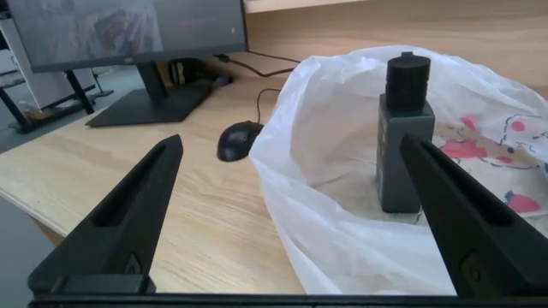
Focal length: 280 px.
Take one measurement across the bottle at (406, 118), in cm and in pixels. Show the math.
Real size ≈ 14.4 cm
Opposite edges: (402, 212), (410, 52)
Size in the image = √((410 − 402)² + (212 − 52)²) = 160 px
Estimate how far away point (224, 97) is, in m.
0.60
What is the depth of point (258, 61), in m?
0.64
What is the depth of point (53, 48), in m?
0.56
